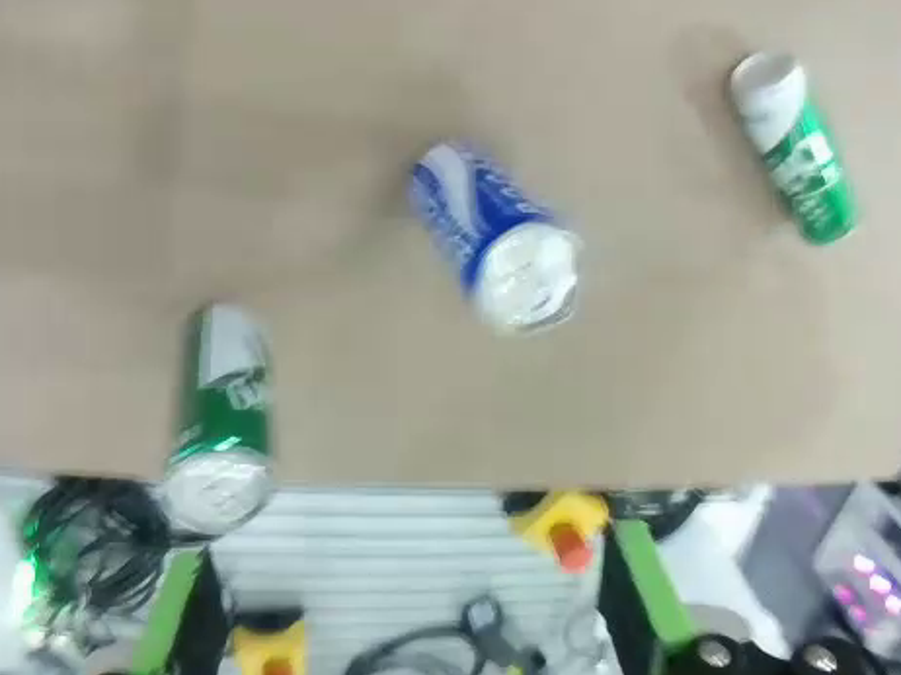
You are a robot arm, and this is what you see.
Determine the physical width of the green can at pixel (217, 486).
4.2 cm.

